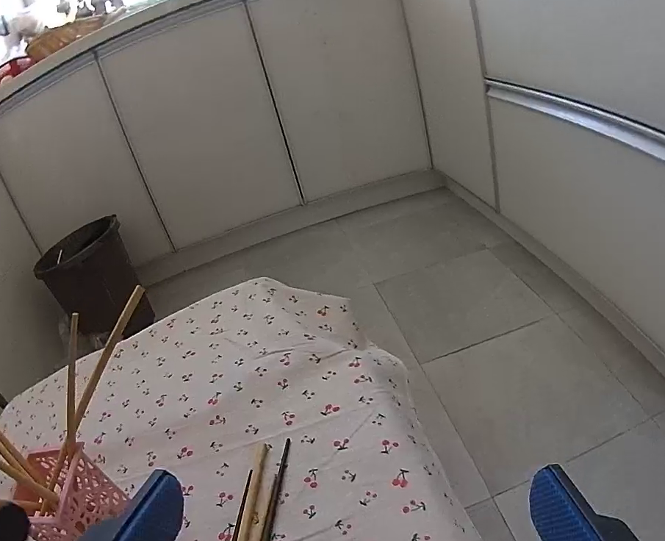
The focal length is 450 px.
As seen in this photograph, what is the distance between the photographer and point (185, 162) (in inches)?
46.63

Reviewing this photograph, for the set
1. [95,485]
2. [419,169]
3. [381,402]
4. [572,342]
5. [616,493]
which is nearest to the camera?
[95,485]

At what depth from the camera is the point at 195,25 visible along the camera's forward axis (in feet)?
3.325

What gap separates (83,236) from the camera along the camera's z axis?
1.137m

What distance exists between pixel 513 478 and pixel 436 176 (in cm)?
100.6

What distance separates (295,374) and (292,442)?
0.087 m

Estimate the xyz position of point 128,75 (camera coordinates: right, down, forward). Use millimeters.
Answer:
(-533, -534, 1030)

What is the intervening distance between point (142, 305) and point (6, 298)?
0.384 m

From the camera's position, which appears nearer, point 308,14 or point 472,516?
point 472,516

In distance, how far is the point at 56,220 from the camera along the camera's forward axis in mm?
1151

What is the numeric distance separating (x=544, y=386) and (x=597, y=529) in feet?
2.235

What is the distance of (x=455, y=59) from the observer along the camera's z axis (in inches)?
37.18

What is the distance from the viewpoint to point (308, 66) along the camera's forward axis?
3.719ft

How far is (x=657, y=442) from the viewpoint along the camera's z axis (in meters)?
0.512

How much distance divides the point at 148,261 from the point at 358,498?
3.778ft

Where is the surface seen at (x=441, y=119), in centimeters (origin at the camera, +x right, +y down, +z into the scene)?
(28.5, -41.7, 115.8)

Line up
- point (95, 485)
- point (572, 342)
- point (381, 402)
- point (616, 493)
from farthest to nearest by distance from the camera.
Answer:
point (572, 342) > point (616, 493) > point (381, 402) > point (95, 485)

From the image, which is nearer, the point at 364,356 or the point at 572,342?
the point at 364,356

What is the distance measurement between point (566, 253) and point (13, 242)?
1.362 m

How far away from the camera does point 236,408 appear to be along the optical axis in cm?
43.3

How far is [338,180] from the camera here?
1.318m

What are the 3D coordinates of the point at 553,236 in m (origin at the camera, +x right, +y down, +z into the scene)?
(0.428, -0.080, 0.810)
